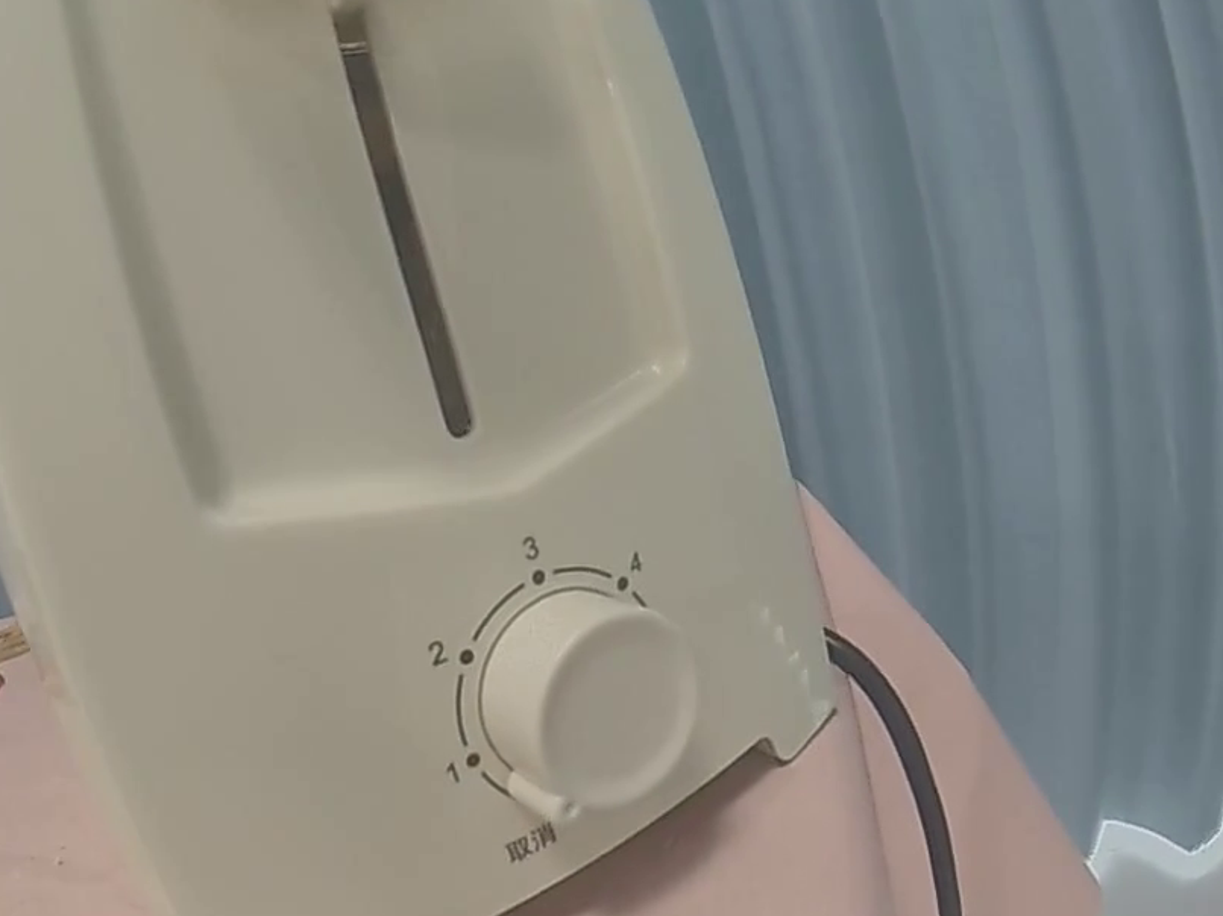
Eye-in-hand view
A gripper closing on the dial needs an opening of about 3.1 cm.
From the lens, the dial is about 10.2 cm away.
